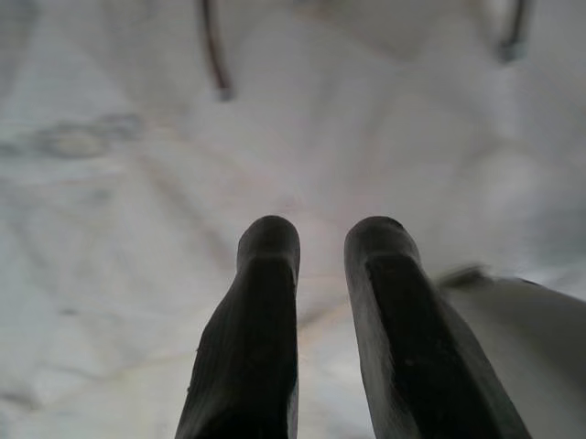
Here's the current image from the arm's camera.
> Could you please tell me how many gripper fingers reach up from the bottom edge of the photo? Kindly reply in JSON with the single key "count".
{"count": 2}
> does the spot at column 110, row 183 sit further than 120 centimetres away from the lens
Reply YES or NO.
NO
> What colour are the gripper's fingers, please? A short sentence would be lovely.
The gripper's fingers are black.
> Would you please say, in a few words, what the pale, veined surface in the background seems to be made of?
Marble or marble-like stone
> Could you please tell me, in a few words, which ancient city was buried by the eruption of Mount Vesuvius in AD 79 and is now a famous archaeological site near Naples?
Pompeii
